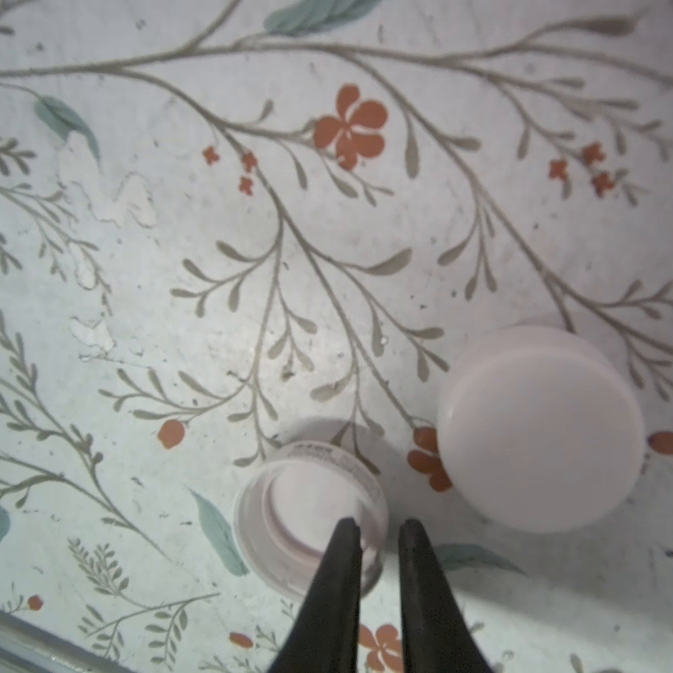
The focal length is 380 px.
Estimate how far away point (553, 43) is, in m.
0.07
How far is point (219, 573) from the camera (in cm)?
11.9
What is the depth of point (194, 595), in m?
0.12
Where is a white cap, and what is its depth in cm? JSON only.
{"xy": [539, 416], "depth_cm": 7.6}
